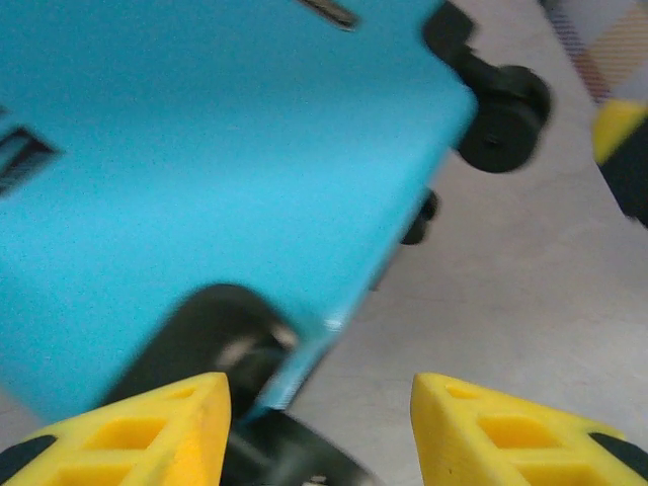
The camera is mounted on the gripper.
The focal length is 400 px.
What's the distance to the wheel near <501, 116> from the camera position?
24 cm.
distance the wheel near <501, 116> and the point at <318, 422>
28 cm.
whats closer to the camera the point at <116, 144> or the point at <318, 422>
The point at <116, 144>.
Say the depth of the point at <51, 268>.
13 cm.
